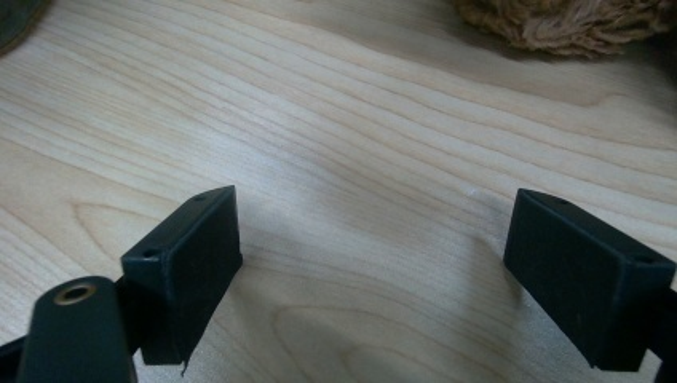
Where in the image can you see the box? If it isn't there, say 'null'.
null

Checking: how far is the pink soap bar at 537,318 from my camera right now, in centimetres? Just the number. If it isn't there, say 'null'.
null

Can you see the wooden table? True or false?
True

The point at 506,101 from the point at 591,281, distance, in centimetres? Just the number.
8.7

For the log: distance between the point at 390,221 and the point at 511,292, in centimetres? Just the number.
4.0

